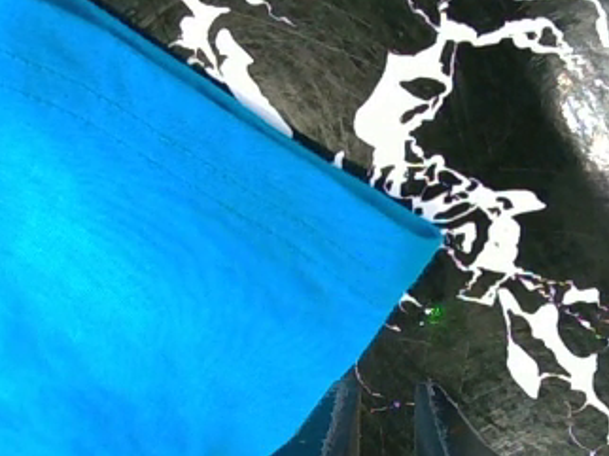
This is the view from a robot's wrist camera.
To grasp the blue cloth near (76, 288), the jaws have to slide left.
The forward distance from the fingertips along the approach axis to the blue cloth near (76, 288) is 1.3 inches.
